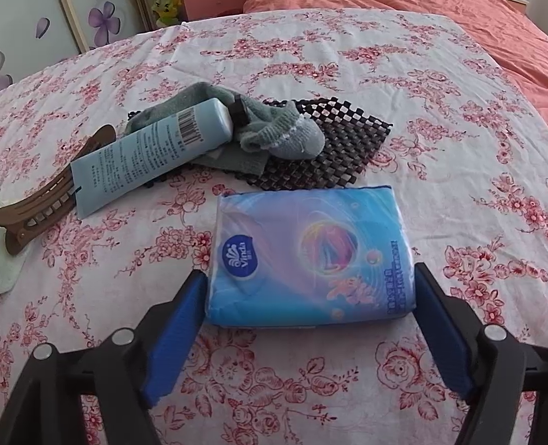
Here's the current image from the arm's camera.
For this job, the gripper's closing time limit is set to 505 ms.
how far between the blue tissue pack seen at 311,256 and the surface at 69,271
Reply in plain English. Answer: roughly 12.8 cm
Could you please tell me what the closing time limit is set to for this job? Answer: 505 ms
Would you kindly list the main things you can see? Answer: Wrapped pack, tube, brown toothed item, sock-like cloth, checkered material, floral cloth, gripper jaws
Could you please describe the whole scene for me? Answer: A gripper with dark jaws is positioned around a blue and purple plastic-wrapped pack on a white cloth with a red floral pattern. Behind the pack are a light blue tube, a brown hair clip or comb-like item, a grey-green sock-like cloth and a dark checkered piece of material. Some orange-pink fabric is visible at the top right.
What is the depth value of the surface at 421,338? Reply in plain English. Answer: Approximately 10.3 cm.
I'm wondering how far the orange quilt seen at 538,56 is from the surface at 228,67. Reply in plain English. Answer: Close to 119.0 cm.
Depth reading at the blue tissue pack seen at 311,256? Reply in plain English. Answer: The depth is 10.5 cm.
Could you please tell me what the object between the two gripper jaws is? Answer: It is a blue and purple plastic-wrapped pack with a Vinda logo, which looks like tissues or wipes.
